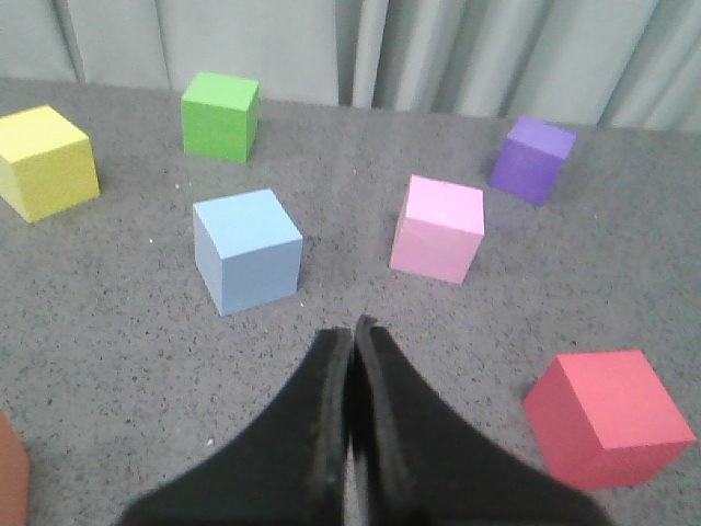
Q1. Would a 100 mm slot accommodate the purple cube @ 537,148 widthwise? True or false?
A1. true

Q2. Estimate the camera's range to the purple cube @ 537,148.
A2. It's roughly 52.3 cm from the lens.

